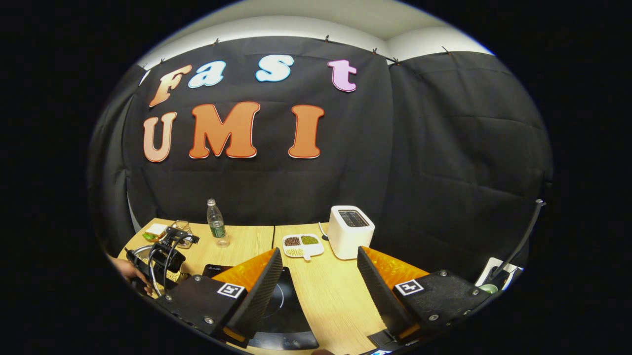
### From the camera's point of view, is the spot at <242, 126> more than 0.8 m away? Answer in JSON.
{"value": false}

### Who's closer to the camera, the spot at <276, 201> or the spot at <238, 130>? Answer in JSON.
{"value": "spot at <238, 130>"}

### What depth does the camera see the spot at <307, 147> at (metres)? No need to be exact. Answer in JSON.
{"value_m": 0.67}

### depth of the spot at <451, 182>
Answer in metres. No need to be exact. Answer in JSON.
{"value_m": 0.52}

### Given 0.4 m, is the spot at <238, 196> nearer the camera than that? Answer in JSON.
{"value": false}

### what is distance of the spot at <309, 115> to the camera
Answer in metres. No need to be exact. Answer in JSON.
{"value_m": 0.63}

### Estimate the real-world distance between the spot at <276, 201> and the spot at <309, 115>. Answer in metres. No need to be exact. Answer in JSON.
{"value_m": 0.46}

